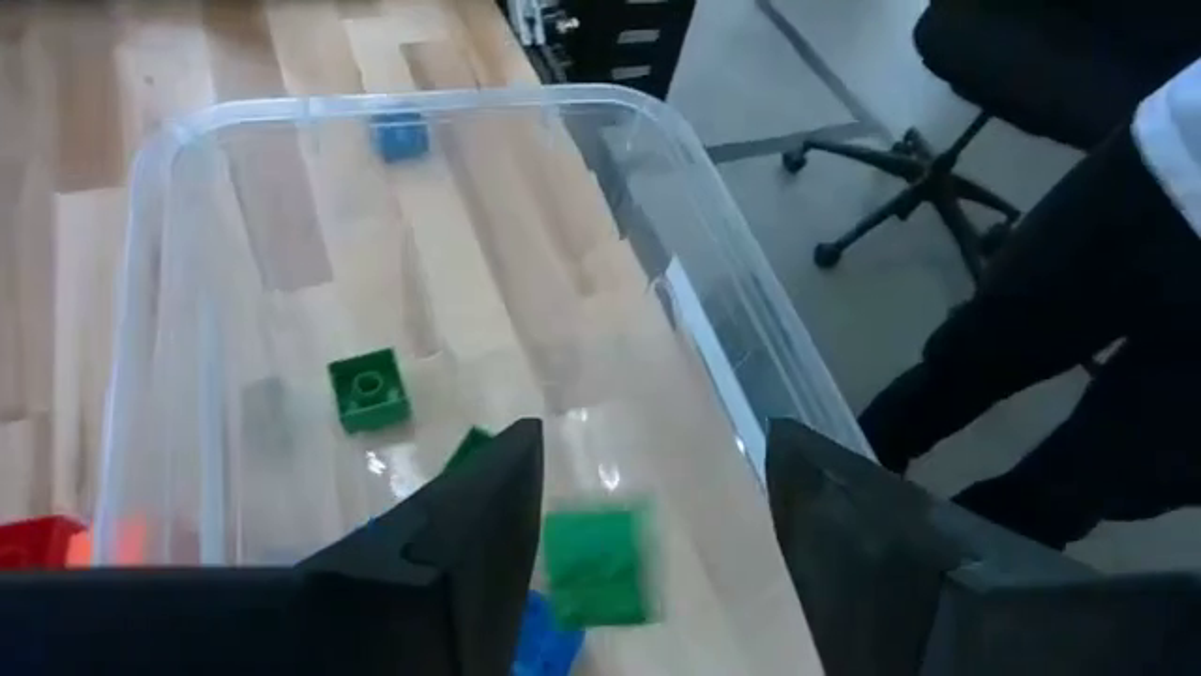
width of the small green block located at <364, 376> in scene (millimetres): 31
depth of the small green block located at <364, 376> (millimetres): 294
